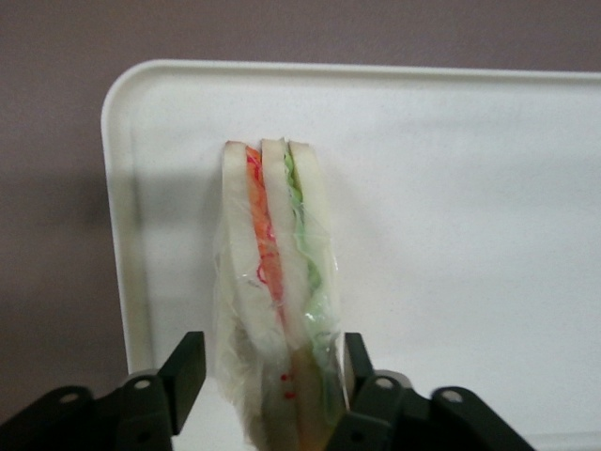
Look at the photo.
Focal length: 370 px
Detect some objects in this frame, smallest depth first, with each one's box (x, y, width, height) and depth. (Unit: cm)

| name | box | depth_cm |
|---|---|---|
| wrapped sandwich | [216, 140, 129, 311] | 14.0 |
| white plastic tray | [102, 61, 499, 390] | 22.2 |

